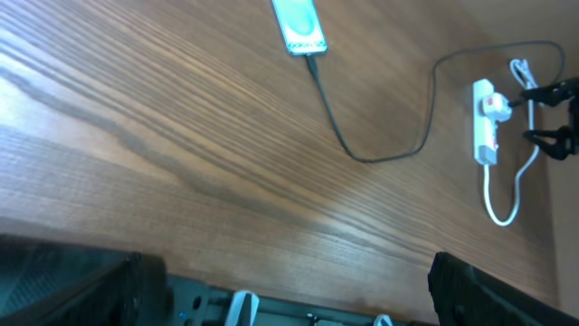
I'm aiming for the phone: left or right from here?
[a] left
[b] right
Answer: b
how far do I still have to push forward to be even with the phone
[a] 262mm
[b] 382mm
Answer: b
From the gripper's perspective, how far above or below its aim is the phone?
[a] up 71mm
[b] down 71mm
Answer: a
